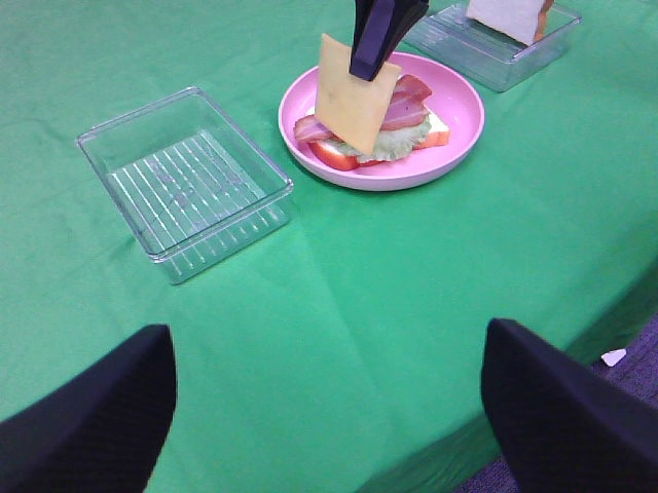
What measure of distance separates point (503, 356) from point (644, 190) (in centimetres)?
45.4

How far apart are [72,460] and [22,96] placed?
26.42 inches

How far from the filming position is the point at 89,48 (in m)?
0.689

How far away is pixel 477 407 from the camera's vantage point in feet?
1.175

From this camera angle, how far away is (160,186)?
50.9cm

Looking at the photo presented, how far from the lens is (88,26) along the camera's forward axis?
0.729 m

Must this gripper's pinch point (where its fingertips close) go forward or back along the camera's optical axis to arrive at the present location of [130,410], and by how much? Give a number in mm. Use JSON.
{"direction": "back", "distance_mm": 26}

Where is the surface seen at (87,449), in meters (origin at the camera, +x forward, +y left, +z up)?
(0.079, 0.037, -0.035)

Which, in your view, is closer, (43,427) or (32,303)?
(43,427)

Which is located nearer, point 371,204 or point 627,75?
point 371,204

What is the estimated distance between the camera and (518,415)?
0.103 m

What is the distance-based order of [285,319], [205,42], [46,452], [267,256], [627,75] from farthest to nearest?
[205,42] → [627,75] → [267,256] → [285,319] → [46,452]

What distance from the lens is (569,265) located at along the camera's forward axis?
42.8cm

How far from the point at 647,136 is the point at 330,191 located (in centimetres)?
33.1

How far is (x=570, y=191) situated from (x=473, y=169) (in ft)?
0.294

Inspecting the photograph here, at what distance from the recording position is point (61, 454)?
7.1 cm

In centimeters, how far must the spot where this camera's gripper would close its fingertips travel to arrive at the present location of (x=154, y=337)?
3.9

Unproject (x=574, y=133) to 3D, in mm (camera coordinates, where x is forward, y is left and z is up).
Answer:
(533, -257, 95)

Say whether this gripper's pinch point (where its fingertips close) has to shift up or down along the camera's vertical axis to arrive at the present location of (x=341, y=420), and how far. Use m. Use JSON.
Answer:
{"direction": "down", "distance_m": 0.105}

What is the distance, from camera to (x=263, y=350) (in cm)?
38.9

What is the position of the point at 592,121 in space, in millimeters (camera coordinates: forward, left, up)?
(543, -281, 108)

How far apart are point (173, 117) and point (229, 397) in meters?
0.308

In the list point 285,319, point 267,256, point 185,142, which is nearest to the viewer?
point 285,319

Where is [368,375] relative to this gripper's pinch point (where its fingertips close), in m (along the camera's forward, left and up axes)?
(0.252, -0.030, -0.080)

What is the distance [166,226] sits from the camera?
0.474 meters

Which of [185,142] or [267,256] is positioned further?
[185,142]

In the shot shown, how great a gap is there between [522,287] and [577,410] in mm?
356
